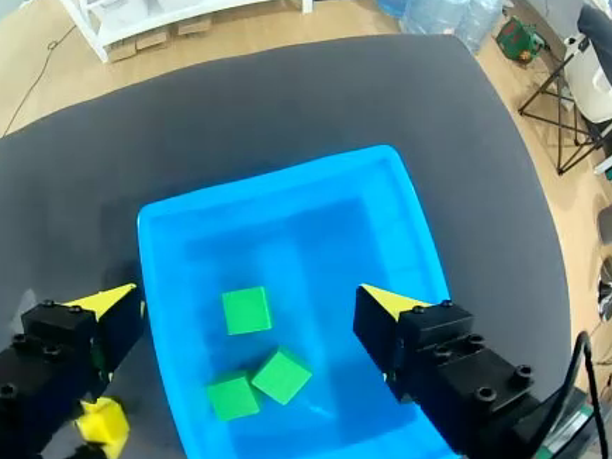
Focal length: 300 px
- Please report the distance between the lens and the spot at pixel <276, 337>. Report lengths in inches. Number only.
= 8.5
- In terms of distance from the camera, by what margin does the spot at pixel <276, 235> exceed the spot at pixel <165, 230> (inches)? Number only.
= 1.9
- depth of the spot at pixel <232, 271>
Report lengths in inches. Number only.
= 8.8
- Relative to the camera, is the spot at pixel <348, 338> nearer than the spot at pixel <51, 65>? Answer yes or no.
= yes
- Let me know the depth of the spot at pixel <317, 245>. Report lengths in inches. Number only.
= 9.1
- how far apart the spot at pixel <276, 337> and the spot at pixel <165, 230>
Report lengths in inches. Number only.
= 4.5
